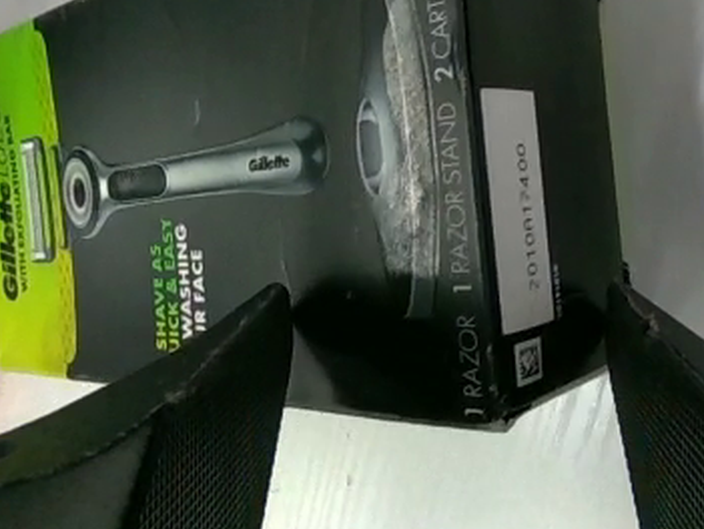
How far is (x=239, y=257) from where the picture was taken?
16.6 cm

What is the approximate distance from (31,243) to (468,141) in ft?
0.501

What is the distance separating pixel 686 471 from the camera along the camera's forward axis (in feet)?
0.315

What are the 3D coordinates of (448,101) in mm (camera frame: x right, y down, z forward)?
(15, -26, 123)

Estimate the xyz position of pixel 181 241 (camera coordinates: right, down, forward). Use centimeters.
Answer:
(-3.7, -0.5, 17.9)

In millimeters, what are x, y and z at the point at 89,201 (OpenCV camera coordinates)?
(-65, -16, 205)

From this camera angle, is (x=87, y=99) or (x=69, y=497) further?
(x=87, y=99)

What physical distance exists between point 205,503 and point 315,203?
6.2cm

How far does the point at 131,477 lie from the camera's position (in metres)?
0.081

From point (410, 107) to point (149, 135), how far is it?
7.8 centimetres

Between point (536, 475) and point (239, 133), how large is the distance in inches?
4.06

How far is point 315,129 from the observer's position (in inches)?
5.72

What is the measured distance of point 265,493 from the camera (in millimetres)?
134

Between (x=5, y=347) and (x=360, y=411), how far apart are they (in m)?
0.145

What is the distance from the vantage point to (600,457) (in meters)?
0.171

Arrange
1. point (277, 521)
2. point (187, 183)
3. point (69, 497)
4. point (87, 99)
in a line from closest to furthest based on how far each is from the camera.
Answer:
point (69, 497) < point (187, 183) < point (87, 99) < point (277, 521)

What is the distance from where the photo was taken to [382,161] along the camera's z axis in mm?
134

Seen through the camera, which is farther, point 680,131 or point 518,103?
point 680,131

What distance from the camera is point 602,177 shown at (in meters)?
0.148

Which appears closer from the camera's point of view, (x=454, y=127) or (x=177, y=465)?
(x=177, y=465)

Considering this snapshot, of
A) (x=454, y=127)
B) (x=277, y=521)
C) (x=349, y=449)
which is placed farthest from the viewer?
(x=277, y=521)

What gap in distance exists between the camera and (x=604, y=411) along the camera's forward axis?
0.557 ft

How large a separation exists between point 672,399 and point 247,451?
0.062m
